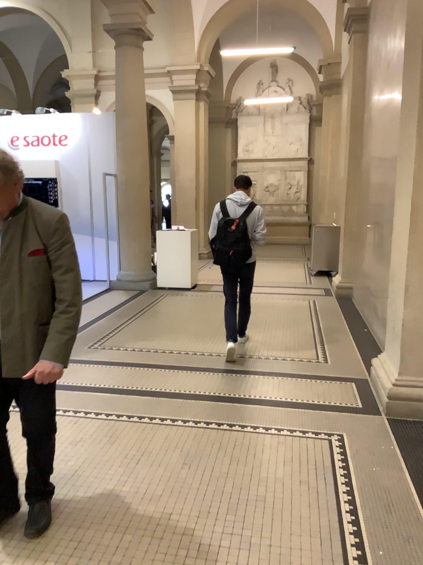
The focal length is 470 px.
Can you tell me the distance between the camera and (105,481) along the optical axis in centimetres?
255

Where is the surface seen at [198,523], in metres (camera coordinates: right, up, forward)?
(-0.07, -1.14, 2.23)

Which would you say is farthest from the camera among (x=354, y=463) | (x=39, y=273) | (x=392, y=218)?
(x=392, y=218)

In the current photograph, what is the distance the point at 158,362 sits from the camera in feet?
14.5

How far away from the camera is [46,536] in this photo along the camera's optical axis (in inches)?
84.4

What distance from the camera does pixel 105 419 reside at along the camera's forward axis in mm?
3281

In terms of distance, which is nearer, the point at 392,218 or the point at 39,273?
the point at 39,273

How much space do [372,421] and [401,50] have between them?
267cm

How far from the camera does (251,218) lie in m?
4.49

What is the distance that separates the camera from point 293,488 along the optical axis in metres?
2.51

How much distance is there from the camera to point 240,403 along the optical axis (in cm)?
355

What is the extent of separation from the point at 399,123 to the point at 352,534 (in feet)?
9.19

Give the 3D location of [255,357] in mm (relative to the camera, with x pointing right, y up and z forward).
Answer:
(416, -738, 4535)

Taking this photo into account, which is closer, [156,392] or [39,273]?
[39,273]

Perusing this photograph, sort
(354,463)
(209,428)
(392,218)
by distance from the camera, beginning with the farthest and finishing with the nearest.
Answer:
(392,218)
(209,428)
(354,463)

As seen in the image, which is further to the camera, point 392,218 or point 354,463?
point 392,218

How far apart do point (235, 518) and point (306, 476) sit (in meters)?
0.54

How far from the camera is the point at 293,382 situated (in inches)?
156

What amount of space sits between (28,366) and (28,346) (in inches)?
3.5

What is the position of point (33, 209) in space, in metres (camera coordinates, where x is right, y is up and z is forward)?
(-0.76, 0.30, 2.00)

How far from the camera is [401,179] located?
346 cm

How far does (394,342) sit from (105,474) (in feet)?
7.41

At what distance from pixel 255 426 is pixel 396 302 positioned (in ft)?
4.56
